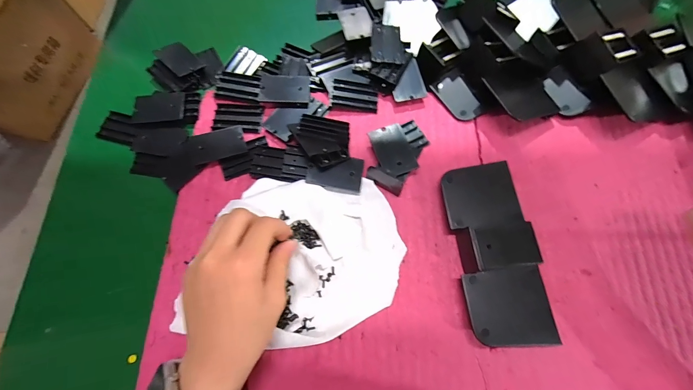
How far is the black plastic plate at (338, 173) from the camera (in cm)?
31.3
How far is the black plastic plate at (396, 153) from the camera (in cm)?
31.8
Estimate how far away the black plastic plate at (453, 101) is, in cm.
34.8
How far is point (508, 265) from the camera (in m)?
0.27
